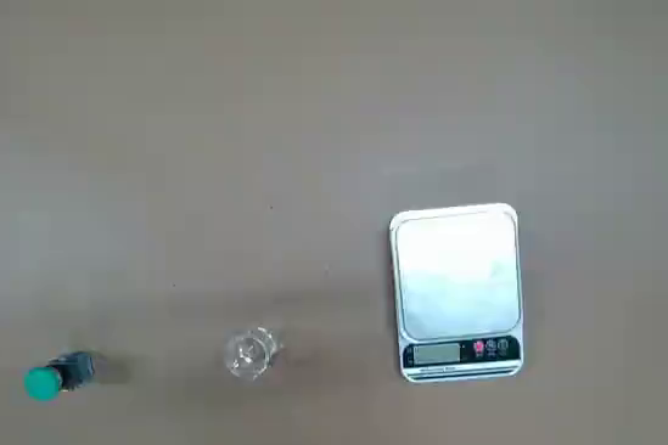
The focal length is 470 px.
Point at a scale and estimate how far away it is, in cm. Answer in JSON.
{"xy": [455, 255], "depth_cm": 53.2}
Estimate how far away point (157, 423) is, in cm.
59.7
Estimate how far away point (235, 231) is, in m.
0.57
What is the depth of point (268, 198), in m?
0.56
